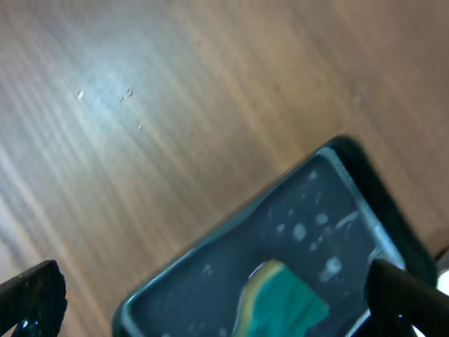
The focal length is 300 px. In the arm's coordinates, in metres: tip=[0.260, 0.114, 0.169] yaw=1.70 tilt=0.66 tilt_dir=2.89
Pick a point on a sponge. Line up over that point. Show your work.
Sponge: pixel (285, 300)
Going straight down, the gripper lands at: (157, 236)
Error right in the image ≈ 0.109 m
Error up in the image ≈ -0.053 m
Image right, in the arm's axes = (cos(yaw), sin(yaw)) = (cos(1.70), sin(1.70)) = (-0.129, 0.992)
Image up, in the arm's axes = (-sin(yaw), cos(yaw)) = (-0.992, -0.129)
Move = error right * image right + error up * image up = 0.109 * (-0.129, 0.992) + (-0.053) * (-0.992, -0.129) = (0.039, 0.115) m
Goal = tip + move = (0.260, 0.114) + (0.039, 0.115) = (0.299, 0.229) m
Length of the move = sqrt(0.039^2 + 0.115^2) = 0.121 m
Lined up already (within 0.02 m)? 0.121 >= 0.02, so no
